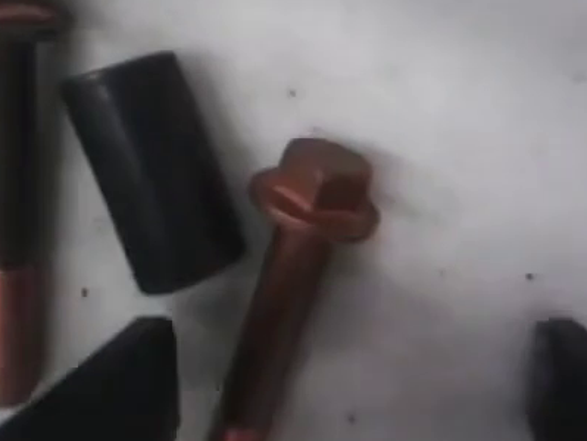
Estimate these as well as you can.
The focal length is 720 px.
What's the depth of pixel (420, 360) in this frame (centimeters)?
12.6 centimeters
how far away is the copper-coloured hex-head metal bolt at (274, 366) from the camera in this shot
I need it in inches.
4.8 inches
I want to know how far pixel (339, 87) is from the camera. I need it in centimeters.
11.6 centimeters
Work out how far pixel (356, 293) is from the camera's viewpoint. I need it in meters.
0.125 meters
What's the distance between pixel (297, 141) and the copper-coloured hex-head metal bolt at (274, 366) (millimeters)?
38 millimeters
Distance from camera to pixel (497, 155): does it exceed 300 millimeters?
nope
